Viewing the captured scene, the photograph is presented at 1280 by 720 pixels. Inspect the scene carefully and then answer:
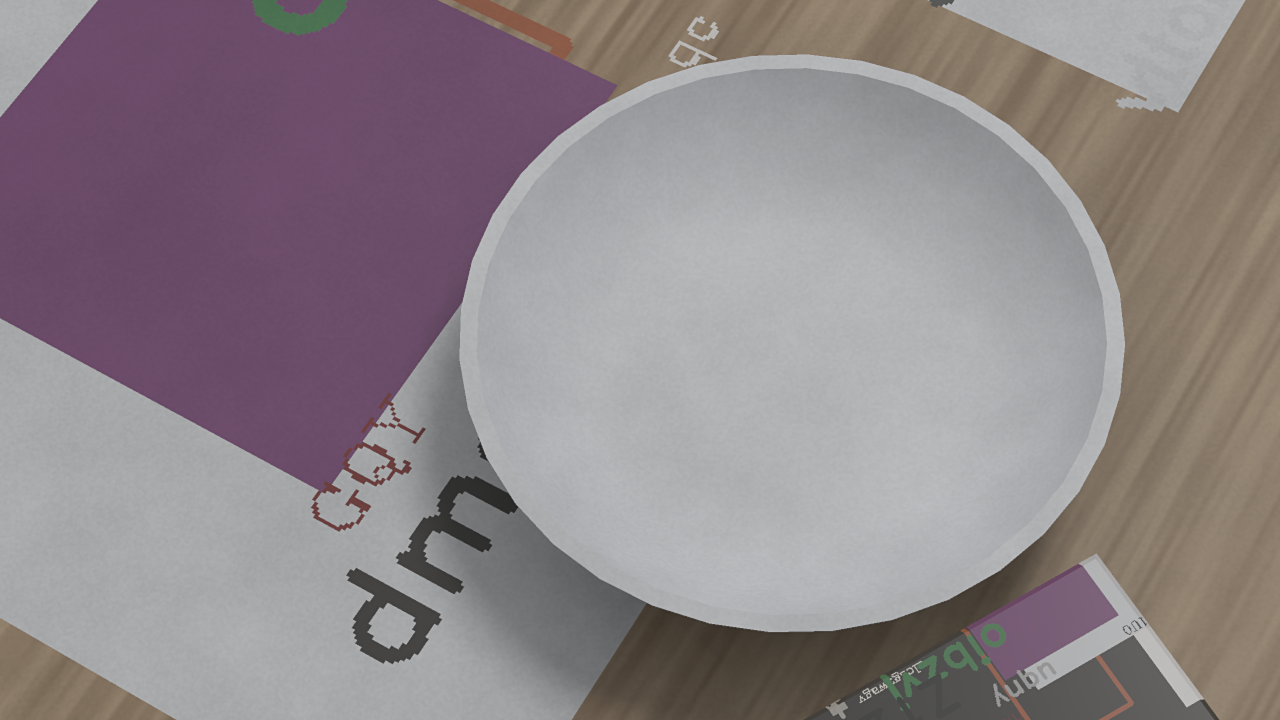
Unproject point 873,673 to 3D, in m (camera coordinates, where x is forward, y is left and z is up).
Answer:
(0.460, -0.039, -0.052)

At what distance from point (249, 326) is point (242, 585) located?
0.051 m

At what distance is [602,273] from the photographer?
1.612ft

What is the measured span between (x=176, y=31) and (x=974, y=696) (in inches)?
10.38

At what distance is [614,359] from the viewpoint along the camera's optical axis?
48.6 centimetres

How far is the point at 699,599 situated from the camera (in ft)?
1.463

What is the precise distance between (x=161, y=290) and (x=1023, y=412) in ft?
0.516

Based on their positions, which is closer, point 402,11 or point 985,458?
point 985,458

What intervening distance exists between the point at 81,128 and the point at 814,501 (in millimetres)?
159

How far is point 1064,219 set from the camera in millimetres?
478

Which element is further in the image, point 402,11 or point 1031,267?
point 402,11

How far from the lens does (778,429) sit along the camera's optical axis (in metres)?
0.478

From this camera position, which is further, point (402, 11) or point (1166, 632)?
point (402, 11)

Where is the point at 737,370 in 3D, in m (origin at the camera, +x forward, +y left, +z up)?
(0.484, -0.017, -0.002)

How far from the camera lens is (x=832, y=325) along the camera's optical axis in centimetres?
48.8

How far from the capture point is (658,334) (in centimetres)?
48.8

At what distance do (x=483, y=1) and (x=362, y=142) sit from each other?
0.127ft

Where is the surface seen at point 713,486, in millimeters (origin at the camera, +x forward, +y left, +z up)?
(473, -13, -22)

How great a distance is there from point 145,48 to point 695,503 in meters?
0.145

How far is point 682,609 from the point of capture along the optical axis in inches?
17.44

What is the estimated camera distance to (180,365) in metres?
0.493
